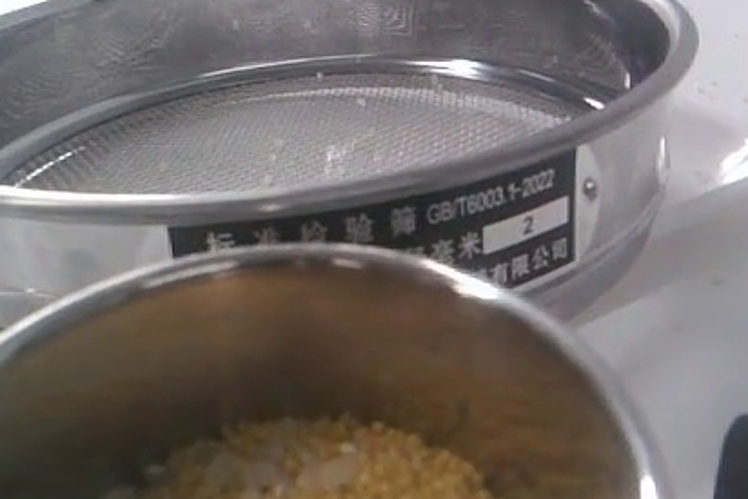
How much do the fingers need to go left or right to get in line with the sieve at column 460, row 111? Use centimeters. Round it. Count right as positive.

4

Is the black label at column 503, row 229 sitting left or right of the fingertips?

right

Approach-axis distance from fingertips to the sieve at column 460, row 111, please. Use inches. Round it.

8

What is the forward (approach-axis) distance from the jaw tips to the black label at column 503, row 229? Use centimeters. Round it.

5

